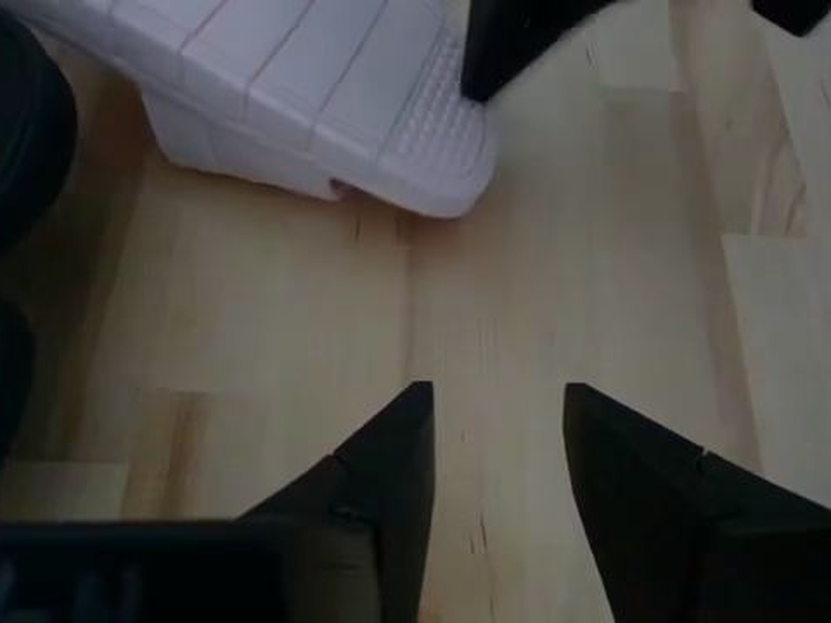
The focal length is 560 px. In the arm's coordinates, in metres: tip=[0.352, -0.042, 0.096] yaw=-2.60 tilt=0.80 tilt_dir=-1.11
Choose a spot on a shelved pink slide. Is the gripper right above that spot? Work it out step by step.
Shelved pink slide: at (302, 97)
Where the gripper would land: (456, 493)
Gap right in the image ≈ -0.056 m
Gap up in the image ≈ 0.114 m
Image right, in the arm's axes = (cos(yaw), sin(yaw)) = (cos(-2.60), sin(-2.60)) = (-0.857, -0.516)
Image up, in the arm's axes = (-sin(yaw), cos(yaw)) = (0.516, -0.857)
Move = gap right * image right + gap up * image up = -0.056 * (-0.857, -0.516) + 0.114 * (0.516, -0.857) = (0.107, -0.069) m
Target = tip + move = (0.352, -0.042) + (0.107, -0.069) = (0.459, -0.111) m
Distance to move = sqrt(0.107^2 + (-0.069)^2) = 0.127 m
Lined up (within 0.02 m)? 0.127 >= 0.02, so no
